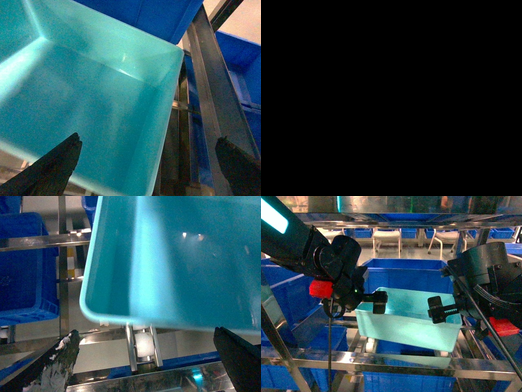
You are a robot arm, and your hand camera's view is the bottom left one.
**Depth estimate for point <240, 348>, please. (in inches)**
3.1in

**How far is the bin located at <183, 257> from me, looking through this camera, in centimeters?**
24.5cm

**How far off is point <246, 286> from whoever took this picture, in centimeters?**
23.6cm

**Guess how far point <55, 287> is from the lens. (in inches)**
22.6in

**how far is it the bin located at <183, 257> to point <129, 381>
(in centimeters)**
18.7cm

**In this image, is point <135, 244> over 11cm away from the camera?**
yes

